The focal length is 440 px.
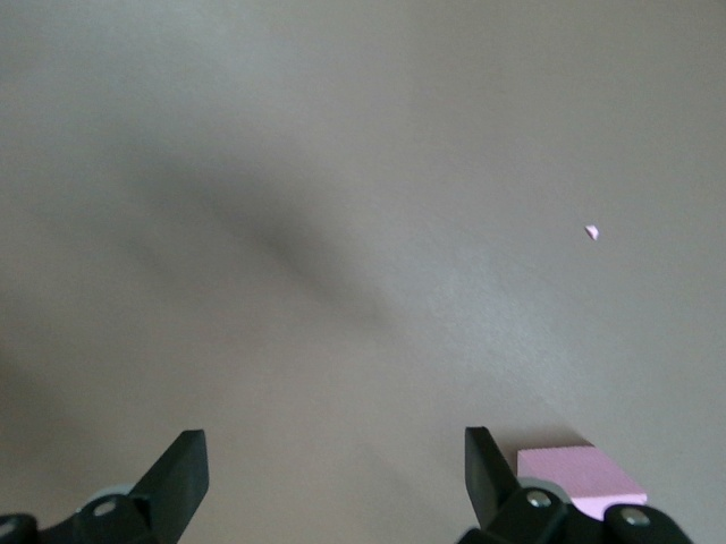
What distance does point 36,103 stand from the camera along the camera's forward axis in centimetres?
30.0

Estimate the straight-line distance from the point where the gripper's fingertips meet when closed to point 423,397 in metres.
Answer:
0.171

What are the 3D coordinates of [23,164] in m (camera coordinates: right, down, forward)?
(-0.239, -0.076, 0.304)

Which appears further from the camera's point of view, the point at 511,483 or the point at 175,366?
the point at 175,366

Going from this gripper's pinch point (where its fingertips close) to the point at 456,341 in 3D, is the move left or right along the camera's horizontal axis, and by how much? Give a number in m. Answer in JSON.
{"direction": "right", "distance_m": 0.077}

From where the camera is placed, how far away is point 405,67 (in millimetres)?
301

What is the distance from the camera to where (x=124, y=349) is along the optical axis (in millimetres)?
317

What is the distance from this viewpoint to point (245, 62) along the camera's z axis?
11.78 inches

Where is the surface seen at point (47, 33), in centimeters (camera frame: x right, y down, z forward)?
(-21.6, -16.3, 29.6)

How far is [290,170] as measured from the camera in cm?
30.6

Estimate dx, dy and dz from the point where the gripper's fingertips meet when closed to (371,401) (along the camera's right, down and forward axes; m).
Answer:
(0.015, 0.035, 0.159)

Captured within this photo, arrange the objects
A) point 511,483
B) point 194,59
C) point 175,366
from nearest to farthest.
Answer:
point 511,483
point 194,59
point 175,366

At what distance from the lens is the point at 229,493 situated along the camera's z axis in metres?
0.328

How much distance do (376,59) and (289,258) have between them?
150 millimetres

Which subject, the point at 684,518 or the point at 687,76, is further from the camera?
the point at 684,518

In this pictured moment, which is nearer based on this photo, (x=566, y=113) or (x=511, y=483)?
(x=511, y=483)

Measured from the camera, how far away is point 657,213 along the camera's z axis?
0.312m

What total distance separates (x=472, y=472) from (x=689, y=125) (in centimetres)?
30.7

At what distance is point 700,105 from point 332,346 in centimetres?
31.0

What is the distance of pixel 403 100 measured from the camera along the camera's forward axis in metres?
0.303

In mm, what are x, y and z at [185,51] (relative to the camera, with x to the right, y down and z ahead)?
(-123, -152, 298)

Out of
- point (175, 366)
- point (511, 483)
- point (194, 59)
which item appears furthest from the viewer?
point (175, 366)

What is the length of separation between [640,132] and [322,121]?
223 millimetres

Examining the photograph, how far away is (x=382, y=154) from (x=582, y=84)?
14.7 cm

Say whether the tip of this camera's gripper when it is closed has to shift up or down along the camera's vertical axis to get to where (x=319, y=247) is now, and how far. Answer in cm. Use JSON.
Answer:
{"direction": "up", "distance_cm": 7.8}

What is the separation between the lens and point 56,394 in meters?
0.319

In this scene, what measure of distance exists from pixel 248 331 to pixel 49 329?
0.145m
